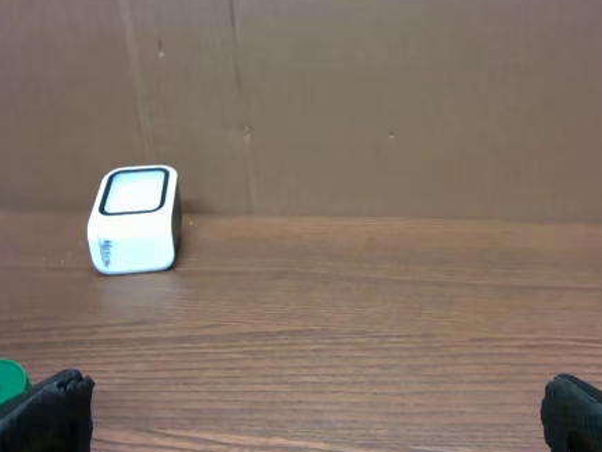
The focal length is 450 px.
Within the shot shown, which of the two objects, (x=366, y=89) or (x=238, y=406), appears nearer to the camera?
(x=238, y=406)

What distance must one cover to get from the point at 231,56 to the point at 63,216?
347mm

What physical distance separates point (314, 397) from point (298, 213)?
13.74 inches

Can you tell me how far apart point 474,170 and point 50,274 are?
0.53 metres

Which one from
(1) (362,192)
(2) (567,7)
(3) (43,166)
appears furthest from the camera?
(3) (43,166)

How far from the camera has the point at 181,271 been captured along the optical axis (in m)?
0.52

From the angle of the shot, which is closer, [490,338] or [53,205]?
[490,338]

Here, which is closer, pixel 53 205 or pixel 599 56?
pixel 599 56

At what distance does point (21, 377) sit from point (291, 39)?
454 mm

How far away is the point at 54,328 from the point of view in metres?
0.43

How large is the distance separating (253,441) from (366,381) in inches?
3.78

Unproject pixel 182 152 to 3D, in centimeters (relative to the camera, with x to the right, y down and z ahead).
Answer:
(-16.4, -10.3, 64.1)

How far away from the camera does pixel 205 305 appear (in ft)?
1.49

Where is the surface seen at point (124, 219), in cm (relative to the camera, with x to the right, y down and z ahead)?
(-19.2, -0.8, 50.5)

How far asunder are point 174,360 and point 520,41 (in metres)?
0.50

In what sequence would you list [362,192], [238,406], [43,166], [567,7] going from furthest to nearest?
[43,166] → [362,192] → [567,7] → [238,406]

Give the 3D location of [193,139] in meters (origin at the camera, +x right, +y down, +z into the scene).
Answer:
(-0.146, -0.118, 0.630)

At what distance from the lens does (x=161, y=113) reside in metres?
0.62

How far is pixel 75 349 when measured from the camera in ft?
1.32

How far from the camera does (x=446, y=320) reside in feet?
1.34

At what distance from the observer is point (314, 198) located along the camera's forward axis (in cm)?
63.8

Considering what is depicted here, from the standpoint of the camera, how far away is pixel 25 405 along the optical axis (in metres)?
0.08

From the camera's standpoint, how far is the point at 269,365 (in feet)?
1.21
